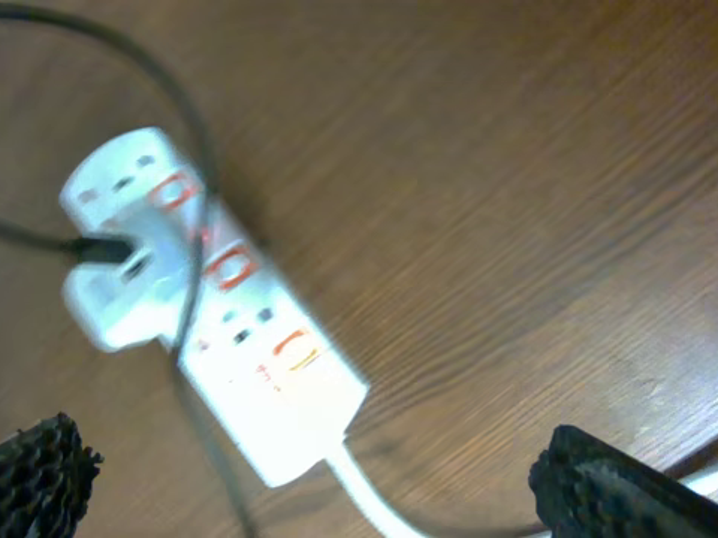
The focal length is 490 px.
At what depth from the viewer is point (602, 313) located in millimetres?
244

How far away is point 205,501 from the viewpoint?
27.4 cm

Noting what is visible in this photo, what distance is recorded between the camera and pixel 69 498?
8.4 cm

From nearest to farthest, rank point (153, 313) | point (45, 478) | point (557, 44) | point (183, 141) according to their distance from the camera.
point (45, 478) < point (153, 313) < point (557, 44) < point (183, 141)

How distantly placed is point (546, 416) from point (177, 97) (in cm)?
27.1

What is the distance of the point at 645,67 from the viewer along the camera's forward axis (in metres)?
0.24

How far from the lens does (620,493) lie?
0.246 feet

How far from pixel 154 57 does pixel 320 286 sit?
17.8 centimetres

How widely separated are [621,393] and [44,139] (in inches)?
14.51

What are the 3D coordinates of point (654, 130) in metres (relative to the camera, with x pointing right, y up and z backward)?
(0.140, 0.066, -0.242)

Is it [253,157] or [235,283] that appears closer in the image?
[235,283]

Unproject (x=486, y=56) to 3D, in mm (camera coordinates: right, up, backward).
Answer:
(65, 110, -256)

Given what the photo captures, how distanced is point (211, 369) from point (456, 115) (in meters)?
0.18

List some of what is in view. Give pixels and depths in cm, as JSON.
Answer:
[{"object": "socket", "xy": [235, 336], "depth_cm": 24.6}]

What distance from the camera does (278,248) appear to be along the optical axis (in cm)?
27.1

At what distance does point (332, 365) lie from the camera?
0.24 meters

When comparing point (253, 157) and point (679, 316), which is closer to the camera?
point (679, 316)

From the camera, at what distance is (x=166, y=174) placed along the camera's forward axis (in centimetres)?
25.8
